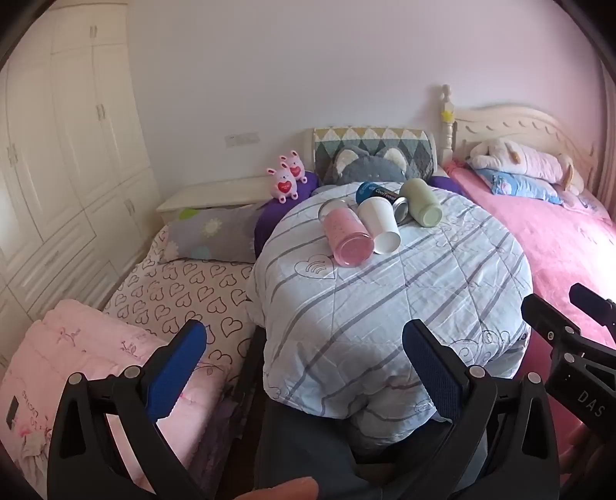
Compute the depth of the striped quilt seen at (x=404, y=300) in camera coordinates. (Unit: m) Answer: 0.316
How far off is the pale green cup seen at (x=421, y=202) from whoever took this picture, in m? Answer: 0.441
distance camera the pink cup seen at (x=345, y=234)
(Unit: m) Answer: 0.358
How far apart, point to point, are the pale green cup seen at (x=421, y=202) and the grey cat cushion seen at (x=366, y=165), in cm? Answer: 72.1
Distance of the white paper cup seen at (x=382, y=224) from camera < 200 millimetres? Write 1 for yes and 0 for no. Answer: 0
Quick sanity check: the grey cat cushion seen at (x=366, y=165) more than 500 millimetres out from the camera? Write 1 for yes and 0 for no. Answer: 1
